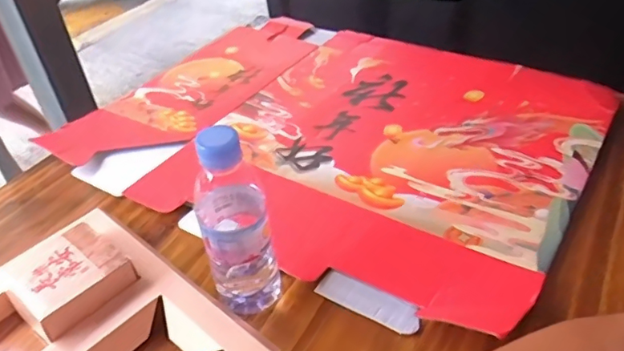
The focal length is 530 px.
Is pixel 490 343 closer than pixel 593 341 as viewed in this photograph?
No

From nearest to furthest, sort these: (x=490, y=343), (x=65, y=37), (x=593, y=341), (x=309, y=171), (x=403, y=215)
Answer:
(x=593, y=341), (x=490, y=343), (x=403, y=215), (x=309, y=171), (x=65, y=37)

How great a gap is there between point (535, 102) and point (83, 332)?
1.964 feet

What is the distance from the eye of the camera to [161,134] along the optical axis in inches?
28.03

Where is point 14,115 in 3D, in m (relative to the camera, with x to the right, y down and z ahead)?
(-0.991, -0.199, 1.774)

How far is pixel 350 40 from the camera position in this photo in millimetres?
919

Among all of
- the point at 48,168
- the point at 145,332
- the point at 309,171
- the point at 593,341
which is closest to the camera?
the point at 593,341

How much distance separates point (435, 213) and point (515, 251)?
0.294ft

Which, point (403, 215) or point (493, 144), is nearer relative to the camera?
point (403, 215)

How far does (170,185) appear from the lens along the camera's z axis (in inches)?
23.91

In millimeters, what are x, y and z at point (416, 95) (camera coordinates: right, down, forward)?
(150, -115, 758)

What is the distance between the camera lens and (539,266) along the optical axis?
49.2cm

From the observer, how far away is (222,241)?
41.7 centimetres

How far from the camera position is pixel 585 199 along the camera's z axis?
1.843 ft

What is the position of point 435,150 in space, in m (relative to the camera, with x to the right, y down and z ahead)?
(0.150, -0.031, 0.645)

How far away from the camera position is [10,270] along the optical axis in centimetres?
48.4

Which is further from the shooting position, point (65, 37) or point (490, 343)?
point (65, 37)

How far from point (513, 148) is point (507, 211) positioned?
0.380 feet

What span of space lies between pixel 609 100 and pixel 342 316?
48.3 centimetres

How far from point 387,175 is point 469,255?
0.141m

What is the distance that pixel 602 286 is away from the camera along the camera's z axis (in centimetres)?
48.0

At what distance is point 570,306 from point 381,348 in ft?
0.569

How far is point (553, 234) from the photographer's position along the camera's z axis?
51.7cm
